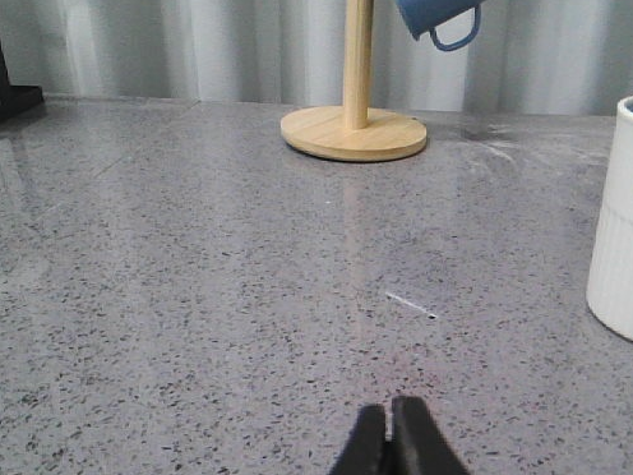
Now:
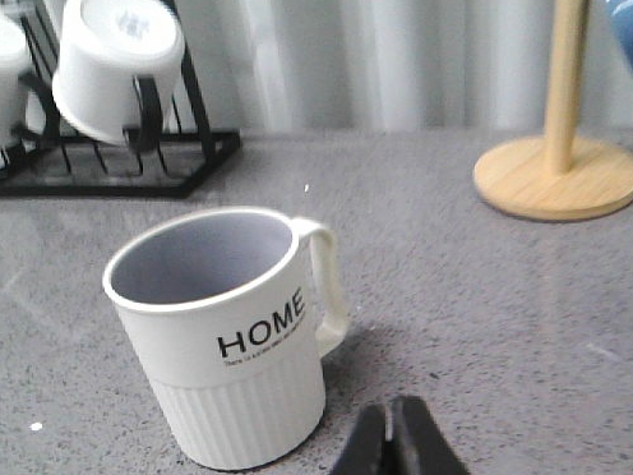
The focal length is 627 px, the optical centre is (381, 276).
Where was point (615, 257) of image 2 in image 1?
[399, 183]
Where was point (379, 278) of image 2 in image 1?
[180, 193]
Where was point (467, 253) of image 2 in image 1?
[269, 178]
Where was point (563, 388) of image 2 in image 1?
[342, 257]
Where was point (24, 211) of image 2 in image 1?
out of view
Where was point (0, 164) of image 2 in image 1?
out of view
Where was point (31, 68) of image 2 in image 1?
out of view
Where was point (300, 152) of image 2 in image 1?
[109, 110]
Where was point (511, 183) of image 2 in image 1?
[314, 131]
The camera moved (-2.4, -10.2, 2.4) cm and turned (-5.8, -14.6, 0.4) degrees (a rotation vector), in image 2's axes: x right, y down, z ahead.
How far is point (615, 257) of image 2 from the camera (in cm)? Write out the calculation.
In image 1: (399, 183)
Lens distortion: small
With the camera's turn undone = (399, 183) rotated by (5.8, 14.6, -0.4) degrees = (565, 111)
Disparity in y = 111 - 257 = -146 px
Pixels from centre = 111 - 276 = -165 px
Depth = (focal length * move down - pixels from centre * move ahead) / disparity = (627 * (-10.2) - (-165) * 2.4) / (-146) = (-6395.4 - (-396)) / (-146) = -5999.4 / (-146) = 41.1 cm
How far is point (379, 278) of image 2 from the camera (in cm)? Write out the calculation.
In image 1: (180, 193)
Lens distortion: small
With the camera's turn undone = (180, 193) rotated by (5.8, 14.6, -0.4) degrees = (344, 133)
Disparity in y = 133 - 278 = -145 px
Pixels from centre = 133 - 276 = -143 px
Depth = (focal length * move down - pixels from centre * move ahead) / disparity = (627 * (-10.2) - (-143) * 2.4) / (-145) = (-6395.4 - (-343.2)) / (-145) = -6052.2 / (-145) = 41.7 cm
